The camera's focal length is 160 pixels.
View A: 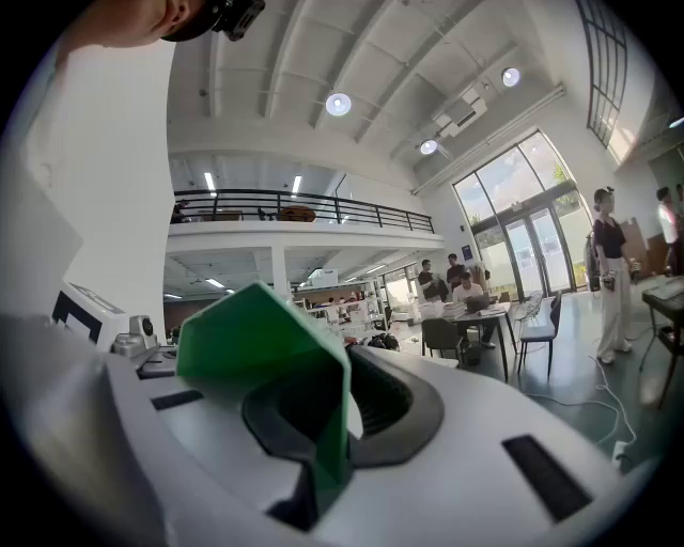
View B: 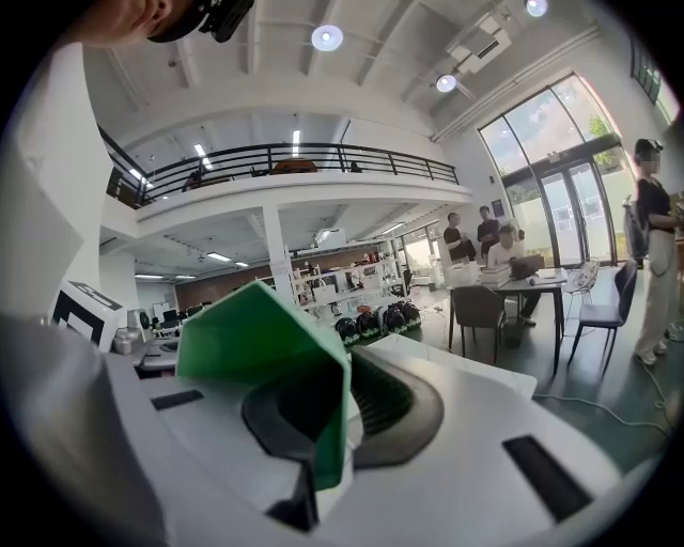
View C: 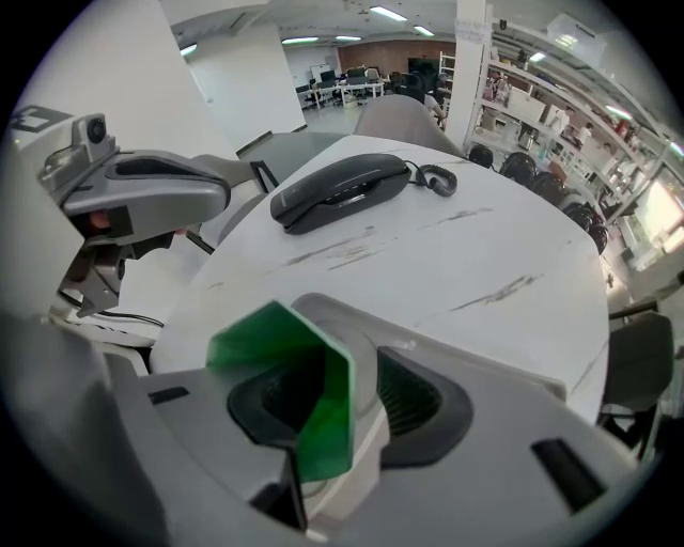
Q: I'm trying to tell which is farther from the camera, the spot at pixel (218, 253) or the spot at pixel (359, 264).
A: spot at pixel (218, 253)
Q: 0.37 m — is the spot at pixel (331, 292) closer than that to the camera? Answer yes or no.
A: yes
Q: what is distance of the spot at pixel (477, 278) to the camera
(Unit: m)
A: 0.16
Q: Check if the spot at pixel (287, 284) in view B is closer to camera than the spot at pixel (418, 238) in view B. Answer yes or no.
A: yes
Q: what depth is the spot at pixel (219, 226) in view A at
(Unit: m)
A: 2.30
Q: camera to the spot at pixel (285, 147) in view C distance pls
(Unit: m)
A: 2.39
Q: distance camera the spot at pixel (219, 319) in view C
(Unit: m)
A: 0.18
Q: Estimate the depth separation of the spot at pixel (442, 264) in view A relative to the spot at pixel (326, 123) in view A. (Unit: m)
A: 1.35
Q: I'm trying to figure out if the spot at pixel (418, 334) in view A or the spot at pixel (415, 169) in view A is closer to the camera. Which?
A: spot at pixel (418, 334) in view A
